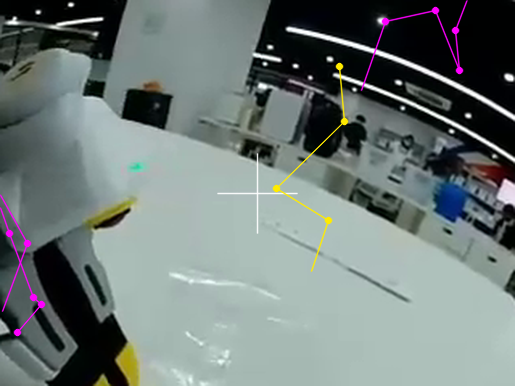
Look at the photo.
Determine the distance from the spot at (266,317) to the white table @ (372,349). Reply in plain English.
It's about 13.6 centimeters.
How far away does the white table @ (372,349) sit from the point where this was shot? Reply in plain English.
That's 34.9 centimeters.
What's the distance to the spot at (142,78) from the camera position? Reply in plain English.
It's 256.0 centimeters away.
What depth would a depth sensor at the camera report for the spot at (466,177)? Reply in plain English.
Close to 512.3 centimeters.
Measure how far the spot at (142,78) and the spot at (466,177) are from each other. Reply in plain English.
Roughly 518.7 centimeters.
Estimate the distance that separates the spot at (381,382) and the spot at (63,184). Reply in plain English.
Close to 33.8 centimeters.
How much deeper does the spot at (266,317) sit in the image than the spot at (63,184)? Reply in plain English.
I'd say 23.5 centimeters.
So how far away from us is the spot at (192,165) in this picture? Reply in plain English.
The camera is 92.2 centimeters from the spot at (192,165).
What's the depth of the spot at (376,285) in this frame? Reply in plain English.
I'd say 54.1 centimeters.
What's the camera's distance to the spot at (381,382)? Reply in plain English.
Its depth is about 29.6 centimeters.
